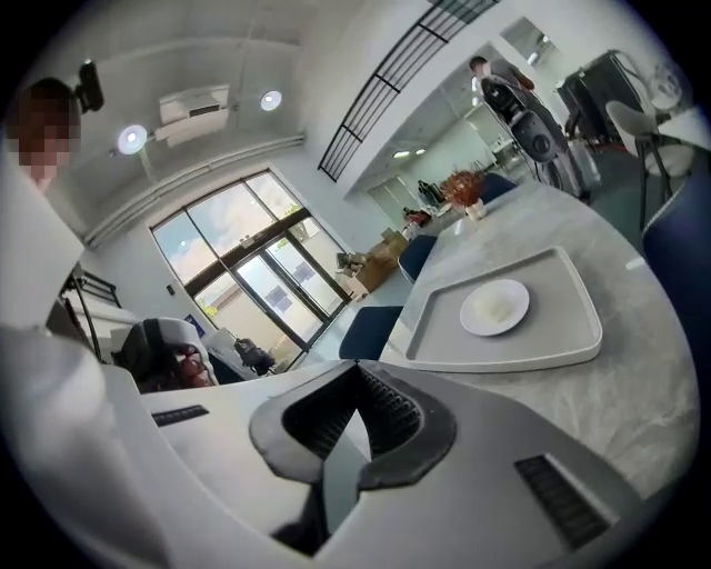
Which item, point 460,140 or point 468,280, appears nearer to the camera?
point 468,280

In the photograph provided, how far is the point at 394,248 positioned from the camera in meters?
3.746

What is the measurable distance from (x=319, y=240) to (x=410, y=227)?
10.872 feet

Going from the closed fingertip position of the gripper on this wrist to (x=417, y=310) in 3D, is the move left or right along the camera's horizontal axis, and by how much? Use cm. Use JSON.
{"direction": "right", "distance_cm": 20.8}

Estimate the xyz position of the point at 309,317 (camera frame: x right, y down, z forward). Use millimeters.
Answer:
(-1083, 852, 3669)

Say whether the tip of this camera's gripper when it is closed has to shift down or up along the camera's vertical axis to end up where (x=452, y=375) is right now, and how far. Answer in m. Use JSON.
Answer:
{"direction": "down", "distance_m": 0.131}

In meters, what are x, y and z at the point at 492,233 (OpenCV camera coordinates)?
(0.509, -0.172, 0.524)

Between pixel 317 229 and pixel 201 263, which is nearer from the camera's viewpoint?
pixel 201 263

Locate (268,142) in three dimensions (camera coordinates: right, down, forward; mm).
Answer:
(-2338, -3587, 3394)

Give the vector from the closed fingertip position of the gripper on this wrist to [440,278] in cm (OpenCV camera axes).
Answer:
(31.8, -5.7, 48.8)

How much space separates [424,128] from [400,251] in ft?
11.629

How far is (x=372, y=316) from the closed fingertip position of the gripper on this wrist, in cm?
57.1

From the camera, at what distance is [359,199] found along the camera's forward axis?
16.337 feet

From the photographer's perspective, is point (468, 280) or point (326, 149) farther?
point (326, 149)

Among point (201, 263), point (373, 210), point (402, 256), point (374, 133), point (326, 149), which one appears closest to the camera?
point (402, 256)

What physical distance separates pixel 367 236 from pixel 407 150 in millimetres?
3049

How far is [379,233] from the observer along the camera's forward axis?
503.1 centimetres

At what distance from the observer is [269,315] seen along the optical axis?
3236 mm

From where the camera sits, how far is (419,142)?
4304mm

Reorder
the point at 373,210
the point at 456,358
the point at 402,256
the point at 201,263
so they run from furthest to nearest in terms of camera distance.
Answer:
the point at 373,210
the point at 201,263
the point at 402,256
the point at 456,358

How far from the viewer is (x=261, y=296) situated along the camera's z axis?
3.259 m

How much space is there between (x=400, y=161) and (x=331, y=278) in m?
4.674

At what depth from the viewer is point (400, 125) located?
9.012 feet

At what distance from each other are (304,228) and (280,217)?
68.5 centimetres

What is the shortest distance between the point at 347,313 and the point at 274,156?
4780 mm

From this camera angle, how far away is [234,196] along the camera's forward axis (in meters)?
3.399

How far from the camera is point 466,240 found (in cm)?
66.0
